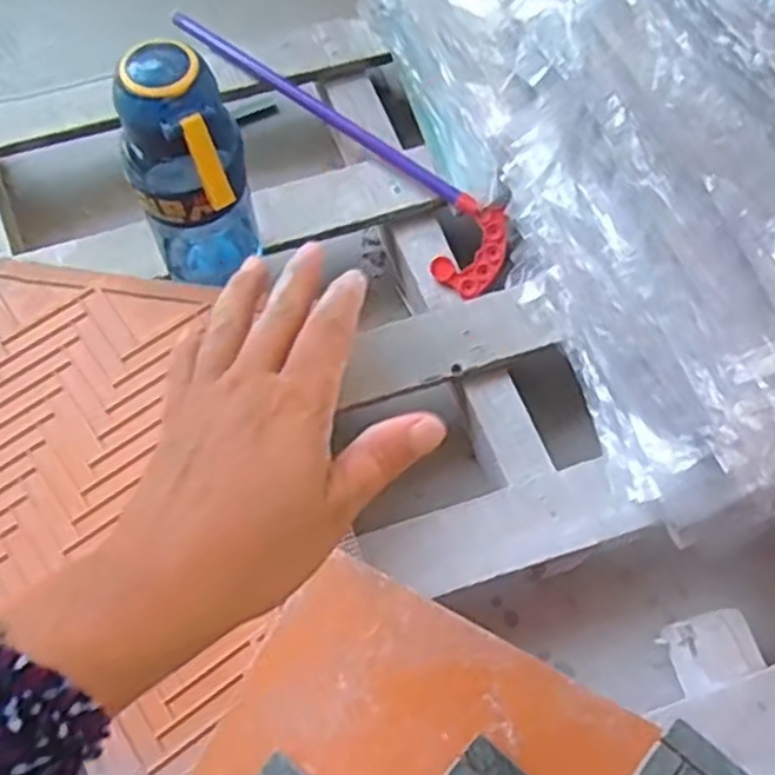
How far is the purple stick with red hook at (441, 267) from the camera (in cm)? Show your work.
Edge pixels: (175, 25), (509, 230)
True size: about 35.8 cm
Size in the image = sqrt((509 - 175)^2 + (230 - 25)^2) = 392 px
Focal length: about 820 px
Depth = focal length * true size / size in the image = 820 * 35.8 / 392 = 74.9 cm
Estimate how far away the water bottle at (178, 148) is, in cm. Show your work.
Edge pixels: (163, 39), (205, 285)
True size: about 18.4 cm
Size in the image = sqrt((205 - 163)^2 + (285 - 39)^2) = 250 px
Depth = focal length * true size / size in the image = 820 * 18.4 / 250 = 60.4 cm
